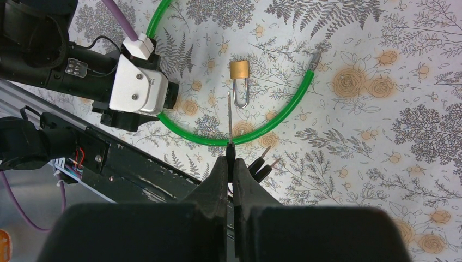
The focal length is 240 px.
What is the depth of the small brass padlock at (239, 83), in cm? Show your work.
Physical size ~ 7.2 cm
Edge pixels: (239, 61), (239, 107)
Size in the image = 107 - 61 = 46 px
Distance = focal length * physical size / size in the image = 240 * 7.2 / 46 = 37.6 cm
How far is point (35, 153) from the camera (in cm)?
40.2
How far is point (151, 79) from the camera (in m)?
0.226
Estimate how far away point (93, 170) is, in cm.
49.6
